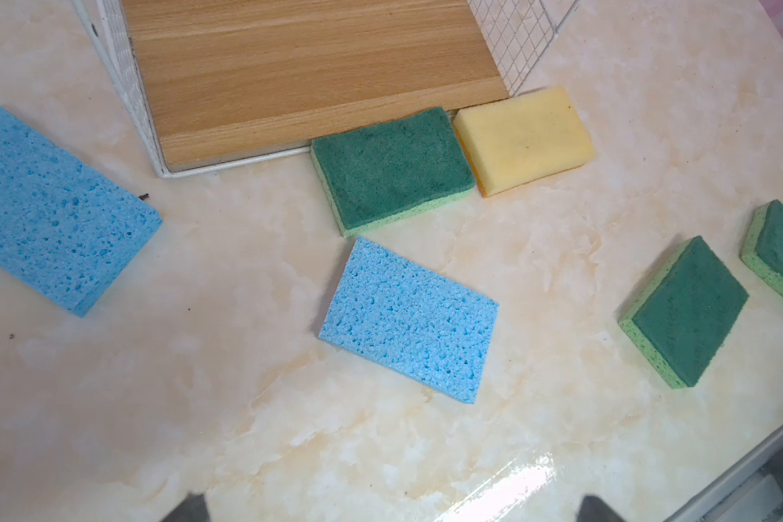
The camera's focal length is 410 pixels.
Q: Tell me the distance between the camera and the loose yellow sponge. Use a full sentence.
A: The loose yellow sponge sits 35.0 centimetres from the camera.
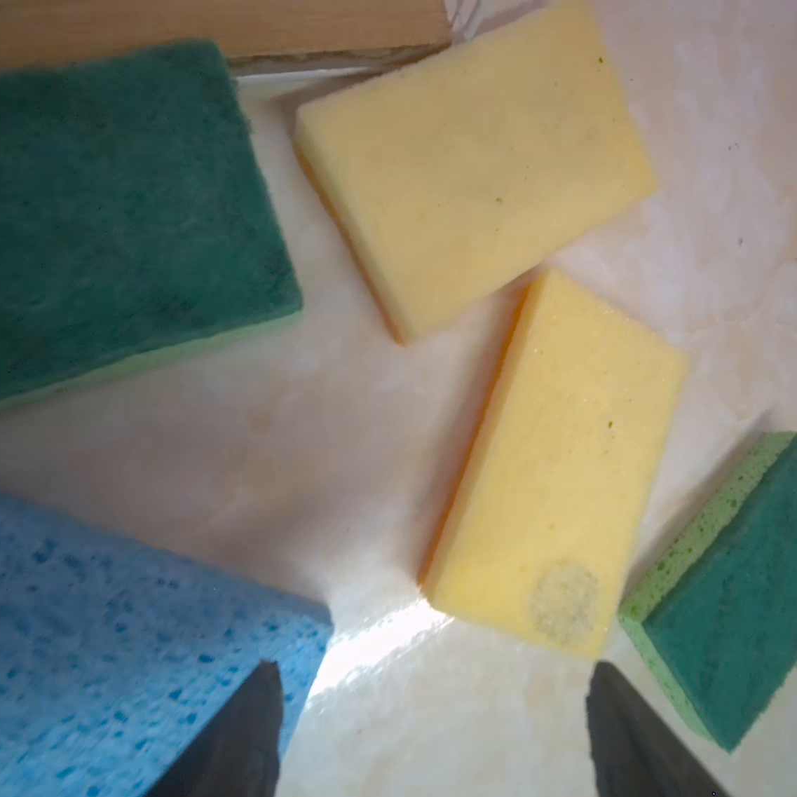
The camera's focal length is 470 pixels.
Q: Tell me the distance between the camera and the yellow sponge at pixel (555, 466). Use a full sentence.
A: The yellow sponge at pixel (555, 466) sits 16.2 centimetres from the camera.
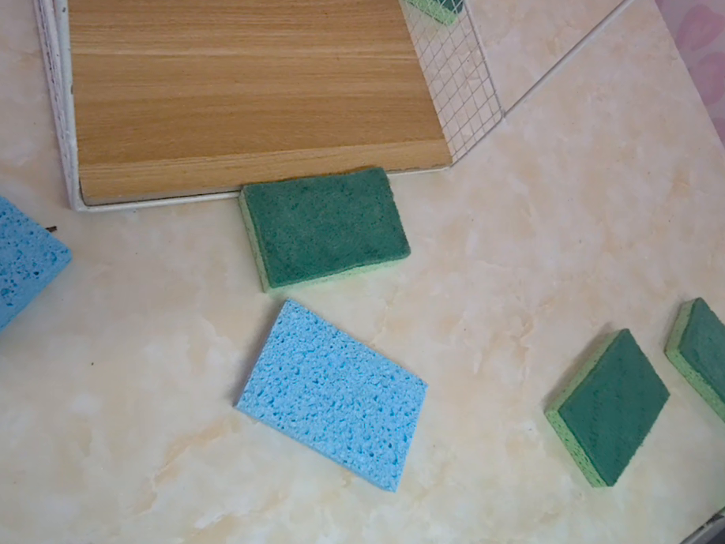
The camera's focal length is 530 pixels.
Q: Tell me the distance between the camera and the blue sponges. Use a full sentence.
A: The blue sponges sit 35.1 centimetres from the camera.
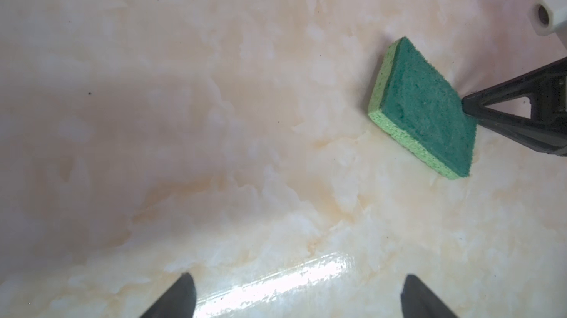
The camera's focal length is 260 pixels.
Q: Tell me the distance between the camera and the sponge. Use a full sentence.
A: The sponge sits 22.4 centimetres from the camera.
